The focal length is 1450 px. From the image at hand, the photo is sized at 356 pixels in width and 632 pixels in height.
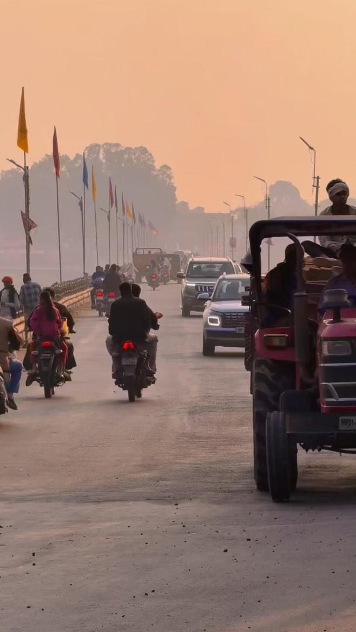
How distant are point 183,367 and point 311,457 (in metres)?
13.5

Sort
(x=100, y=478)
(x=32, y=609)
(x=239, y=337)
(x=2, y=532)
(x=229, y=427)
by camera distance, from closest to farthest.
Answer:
(x=32, y=609) < (x=2, y=532) < (x=100, y=478) < (x=229, y=427) < (x=239, y=337)

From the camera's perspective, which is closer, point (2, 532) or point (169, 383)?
point (2, 532)

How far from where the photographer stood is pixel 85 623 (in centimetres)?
697

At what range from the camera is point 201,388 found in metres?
22.8

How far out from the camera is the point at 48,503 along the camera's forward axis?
11134 mm

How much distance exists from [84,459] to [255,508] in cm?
355

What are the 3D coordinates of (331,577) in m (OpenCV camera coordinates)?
(0.84, 1.43, 7.96)

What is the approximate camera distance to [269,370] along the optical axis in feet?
38.3

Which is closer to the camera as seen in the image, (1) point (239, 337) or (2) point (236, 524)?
(2) point (236, 524)

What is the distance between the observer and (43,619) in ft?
23.2

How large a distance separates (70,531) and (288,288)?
331 cm

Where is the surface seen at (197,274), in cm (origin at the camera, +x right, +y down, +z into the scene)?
(70, -146, 5130)

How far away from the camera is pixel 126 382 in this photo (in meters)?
20.6

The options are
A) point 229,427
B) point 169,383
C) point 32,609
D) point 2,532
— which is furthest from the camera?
point 169,383

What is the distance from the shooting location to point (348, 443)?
11.0m

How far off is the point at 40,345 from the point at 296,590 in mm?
14042

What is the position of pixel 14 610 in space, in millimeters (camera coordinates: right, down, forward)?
(-818, 1479, 7299)

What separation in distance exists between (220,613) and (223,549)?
183cm

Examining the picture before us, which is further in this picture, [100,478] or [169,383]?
[169,383]

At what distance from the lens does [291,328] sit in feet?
38.2

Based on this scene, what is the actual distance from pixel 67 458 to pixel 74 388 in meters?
9.07

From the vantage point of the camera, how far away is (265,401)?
11638mm
